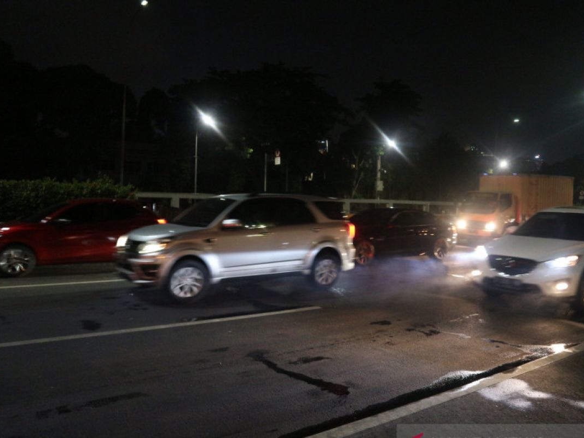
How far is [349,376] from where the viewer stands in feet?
18.0

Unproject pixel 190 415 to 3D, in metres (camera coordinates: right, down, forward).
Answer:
(-0.83, 1.61, 4.42)

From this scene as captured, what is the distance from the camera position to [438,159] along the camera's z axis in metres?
56.3

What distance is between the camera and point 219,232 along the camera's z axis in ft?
29.3

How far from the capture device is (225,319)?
7791 mm

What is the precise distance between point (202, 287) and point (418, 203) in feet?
83.0

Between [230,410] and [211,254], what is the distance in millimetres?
4493

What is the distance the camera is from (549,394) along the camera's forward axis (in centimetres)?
504

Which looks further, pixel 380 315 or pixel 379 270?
pixel 379 270

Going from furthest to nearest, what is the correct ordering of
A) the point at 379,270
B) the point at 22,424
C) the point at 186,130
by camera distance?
the point at 186,130 > the point at 379,270 > the point at 22,424

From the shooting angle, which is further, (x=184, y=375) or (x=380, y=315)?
(x=380, y=315)

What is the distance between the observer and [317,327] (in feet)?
24.5

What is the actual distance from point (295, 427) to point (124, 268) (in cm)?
545

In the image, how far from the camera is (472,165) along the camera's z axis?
5785cm

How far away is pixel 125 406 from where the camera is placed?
4588mm

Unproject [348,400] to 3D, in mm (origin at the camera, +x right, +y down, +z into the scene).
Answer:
(506, 1627, 4839)

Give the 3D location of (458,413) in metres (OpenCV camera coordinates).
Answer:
(1.41, 1.64, 4.54)

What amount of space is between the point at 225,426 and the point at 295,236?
5787 millimetres

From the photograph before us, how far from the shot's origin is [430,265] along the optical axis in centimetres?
1448

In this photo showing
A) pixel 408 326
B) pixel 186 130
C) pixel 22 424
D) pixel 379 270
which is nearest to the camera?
pixel 22 424

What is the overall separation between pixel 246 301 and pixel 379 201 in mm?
21784

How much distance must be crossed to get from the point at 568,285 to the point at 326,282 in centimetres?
418

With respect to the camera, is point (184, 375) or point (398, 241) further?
point (398, 241)
